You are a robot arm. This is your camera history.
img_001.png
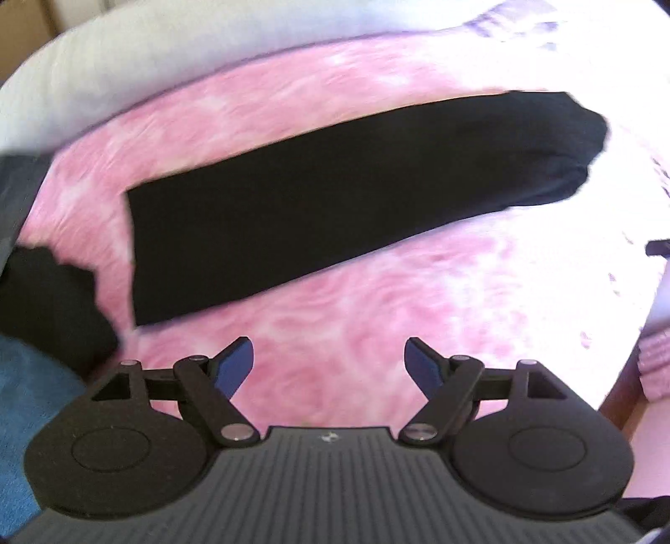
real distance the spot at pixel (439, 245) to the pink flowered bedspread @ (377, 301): 4.0 inches
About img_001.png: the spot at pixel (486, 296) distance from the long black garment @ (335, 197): 8.2 inches
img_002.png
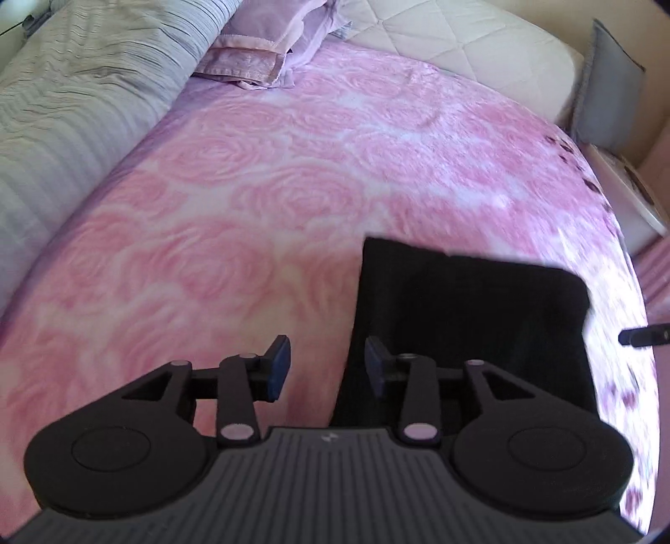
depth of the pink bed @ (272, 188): 12.3 inches
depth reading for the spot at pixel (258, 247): 10.6 inches
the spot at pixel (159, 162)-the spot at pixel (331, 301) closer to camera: the spot at pixel (331, 301)
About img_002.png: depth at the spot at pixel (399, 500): 1.7 inches
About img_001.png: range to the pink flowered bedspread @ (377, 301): 12.1 inches
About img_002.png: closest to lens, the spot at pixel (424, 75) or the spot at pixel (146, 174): the spot at pixel (146, 174)
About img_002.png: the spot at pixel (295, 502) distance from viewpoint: 1.7 inches
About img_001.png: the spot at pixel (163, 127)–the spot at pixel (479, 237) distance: 20.7 inches
